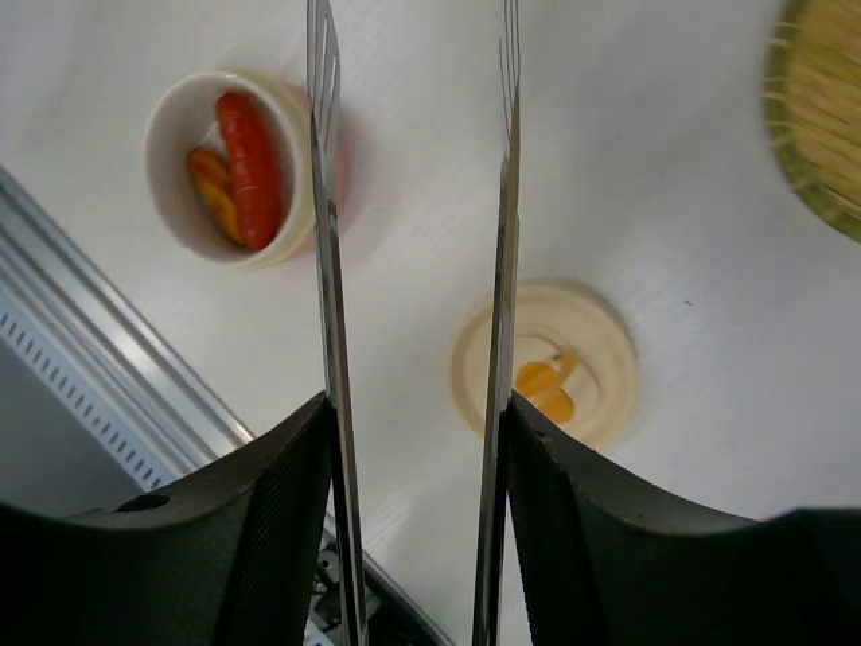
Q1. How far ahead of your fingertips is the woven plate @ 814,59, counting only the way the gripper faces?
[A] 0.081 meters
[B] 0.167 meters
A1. B

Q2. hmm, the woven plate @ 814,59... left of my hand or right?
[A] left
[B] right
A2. B

